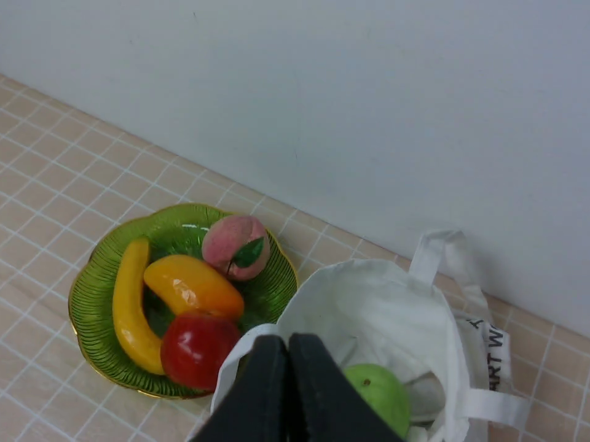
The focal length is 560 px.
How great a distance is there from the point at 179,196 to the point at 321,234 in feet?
0.624

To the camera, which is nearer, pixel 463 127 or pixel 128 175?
pixel 463 127

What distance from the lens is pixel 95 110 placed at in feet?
2.475

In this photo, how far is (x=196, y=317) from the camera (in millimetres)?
520

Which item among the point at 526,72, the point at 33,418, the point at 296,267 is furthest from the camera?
the point at 296,267

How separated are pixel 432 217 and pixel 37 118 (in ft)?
1.818

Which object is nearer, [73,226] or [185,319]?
[185,319]

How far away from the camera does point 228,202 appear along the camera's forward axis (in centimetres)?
72.3

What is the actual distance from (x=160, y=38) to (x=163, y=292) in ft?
0.868

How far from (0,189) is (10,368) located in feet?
0.820

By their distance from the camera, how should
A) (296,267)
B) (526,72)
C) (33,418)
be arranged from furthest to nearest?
(296,267)
(33,418)
(526,72)

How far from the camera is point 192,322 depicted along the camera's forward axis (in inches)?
20.12

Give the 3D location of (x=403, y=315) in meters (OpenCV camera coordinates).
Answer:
(0.114, 0.101, 0.599)

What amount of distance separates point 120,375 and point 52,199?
0.905 ft

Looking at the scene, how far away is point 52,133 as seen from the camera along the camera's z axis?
0.757m

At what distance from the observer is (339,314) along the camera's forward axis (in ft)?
1.986

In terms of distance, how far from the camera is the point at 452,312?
0.600 metres

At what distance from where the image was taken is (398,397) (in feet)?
1.748

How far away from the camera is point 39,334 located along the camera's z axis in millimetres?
577

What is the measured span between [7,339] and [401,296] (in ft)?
1.371

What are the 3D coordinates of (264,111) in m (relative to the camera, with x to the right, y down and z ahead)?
(-0.032, -0.117, 0.593)

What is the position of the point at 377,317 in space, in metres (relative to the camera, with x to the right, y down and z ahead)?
(0.089, 0.105, 0.608)

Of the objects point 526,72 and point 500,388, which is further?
point 500,388
